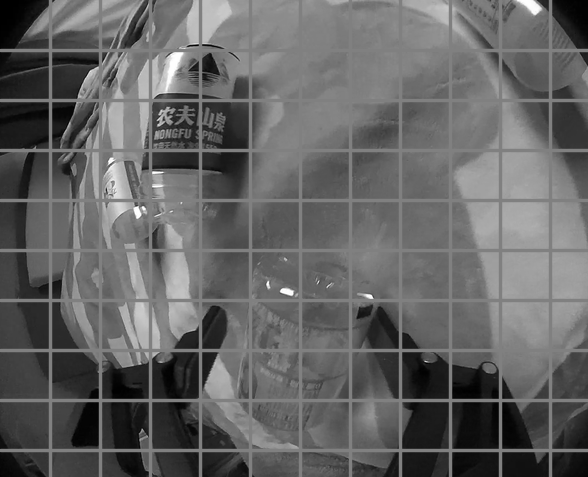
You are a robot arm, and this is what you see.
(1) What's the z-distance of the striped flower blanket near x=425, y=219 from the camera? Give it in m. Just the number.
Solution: 0.090
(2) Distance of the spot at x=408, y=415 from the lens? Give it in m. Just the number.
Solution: 0.094
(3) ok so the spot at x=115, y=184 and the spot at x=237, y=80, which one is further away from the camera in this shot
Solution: spot at x=115, y=184
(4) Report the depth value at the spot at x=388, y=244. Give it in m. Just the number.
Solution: 0.102
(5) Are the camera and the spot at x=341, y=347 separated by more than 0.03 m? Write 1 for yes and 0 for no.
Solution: 1
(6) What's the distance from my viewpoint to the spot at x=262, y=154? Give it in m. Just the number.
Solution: 0.137
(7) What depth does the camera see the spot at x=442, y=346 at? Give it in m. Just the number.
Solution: 0.086
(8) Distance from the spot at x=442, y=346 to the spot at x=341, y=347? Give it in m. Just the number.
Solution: 0.054
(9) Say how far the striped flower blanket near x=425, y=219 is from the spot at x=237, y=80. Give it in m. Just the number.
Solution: 0.164
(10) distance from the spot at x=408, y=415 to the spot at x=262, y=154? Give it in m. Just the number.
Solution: 0.185
